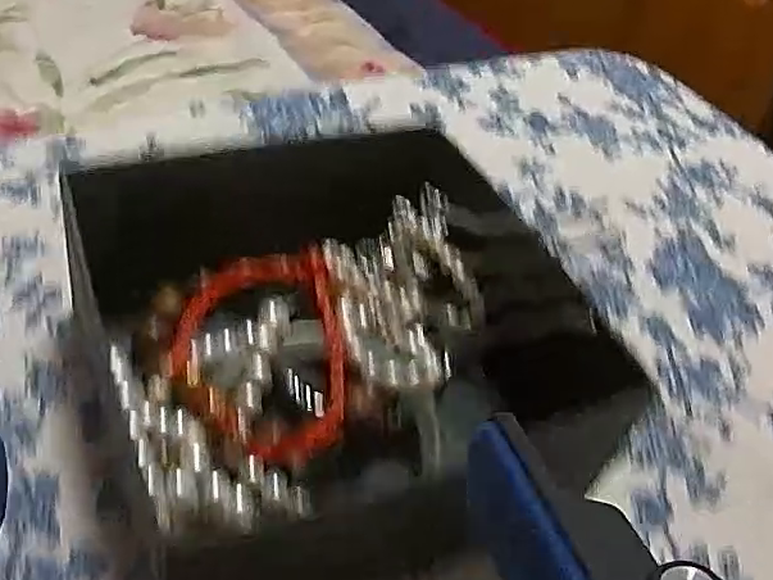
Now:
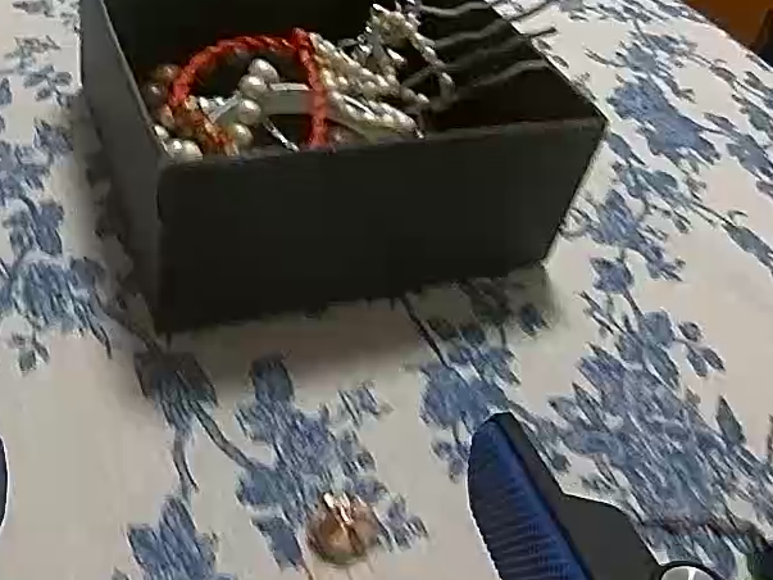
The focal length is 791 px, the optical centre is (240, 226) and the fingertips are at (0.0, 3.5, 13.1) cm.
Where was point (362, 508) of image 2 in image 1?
out of view
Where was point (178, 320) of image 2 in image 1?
out of view
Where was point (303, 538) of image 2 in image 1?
out of view
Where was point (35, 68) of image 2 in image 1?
[22, 282]
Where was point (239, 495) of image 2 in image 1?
out of view
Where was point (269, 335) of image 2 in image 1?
out of view
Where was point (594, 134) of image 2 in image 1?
[641, 399]
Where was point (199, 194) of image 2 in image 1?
[198, 540]
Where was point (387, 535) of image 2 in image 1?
out of view
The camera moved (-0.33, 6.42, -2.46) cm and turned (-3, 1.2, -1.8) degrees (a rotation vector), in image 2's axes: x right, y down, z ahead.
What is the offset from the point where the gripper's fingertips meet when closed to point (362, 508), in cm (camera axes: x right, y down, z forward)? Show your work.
Same point in image 1: out of view, so can't triangulate
Estimated depth ≈ 17.2 cm
Right of the camera ≈ 2.8 cm
Down from the camera ≈ 6.5 cm
Offset = (right, down, depth) − fingertips = (2.8, 6.5, 17.2) − (0.0, 3.5, 13.1) = (2.8, 3.0, 4.1) cm
Between the fingers? no
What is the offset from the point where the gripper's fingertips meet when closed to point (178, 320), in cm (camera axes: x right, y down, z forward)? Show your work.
Same point in image 1: out of view, so can't triangulate
Estimated depth ≈ 20.2 cm
Right of the camera = (x − centre x) × depth ÷ focal length = (178 − 240) × 20.2 ÷ 791 = -1.6 cm
Down from the camera = (y − centre y) × depth ÷ focal length = (320 − 226) × 20.2 ÷ 791 = 2.4 cm
Offset = (right, down, depth) − fingertips = (-1.6, 2.4, 20.2) − (0.0, 3.5, 13.1) = (-1.6, -1.1, 7.1) cm
Between the fingers? no
